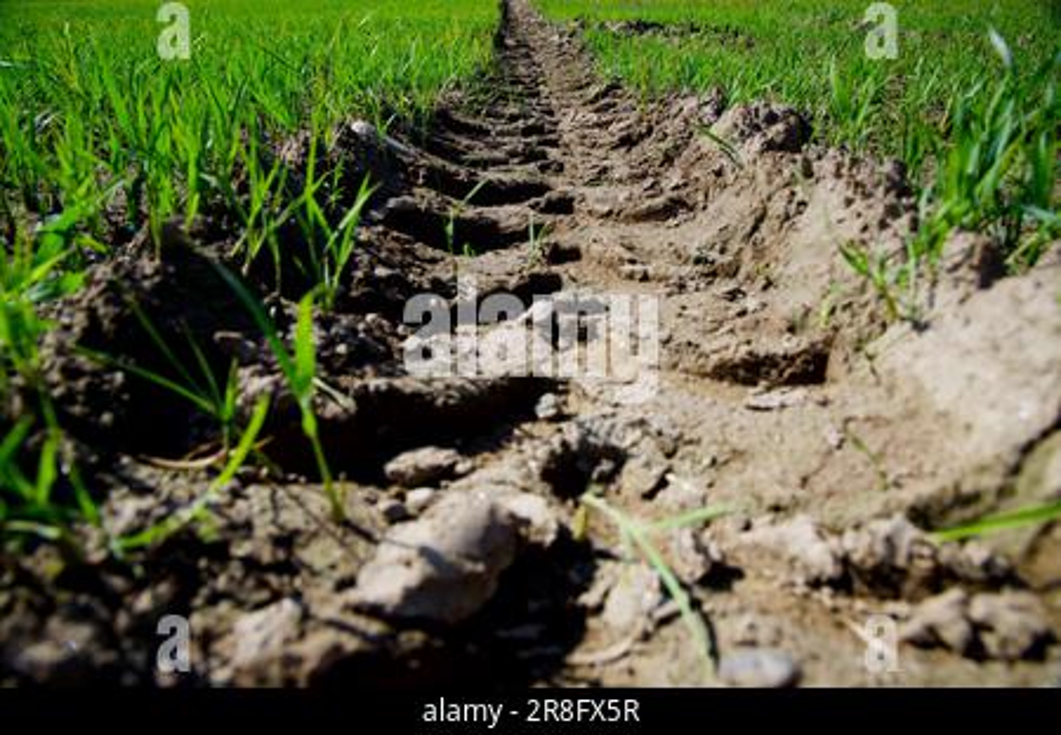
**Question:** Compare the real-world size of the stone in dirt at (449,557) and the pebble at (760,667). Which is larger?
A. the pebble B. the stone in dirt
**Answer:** B. the stone in dirt

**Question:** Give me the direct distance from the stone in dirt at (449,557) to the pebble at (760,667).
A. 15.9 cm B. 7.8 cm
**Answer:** A. 15.9 cm

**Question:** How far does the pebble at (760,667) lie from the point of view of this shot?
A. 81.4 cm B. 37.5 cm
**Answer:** B. 37.5 cm

